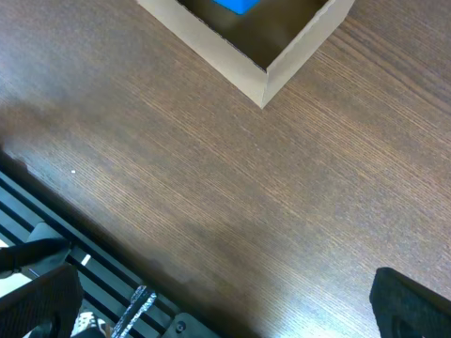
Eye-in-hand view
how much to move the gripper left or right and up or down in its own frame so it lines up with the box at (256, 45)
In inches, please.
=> 1.2 inches right, then 2.2 inches up.
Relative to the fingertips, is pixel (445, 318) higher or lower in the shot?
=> Lower.
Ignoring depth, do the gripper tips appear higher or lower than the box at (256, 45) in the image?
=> Lower.
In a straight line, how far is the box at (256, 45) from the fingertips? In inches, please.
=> ~11.8 inches.
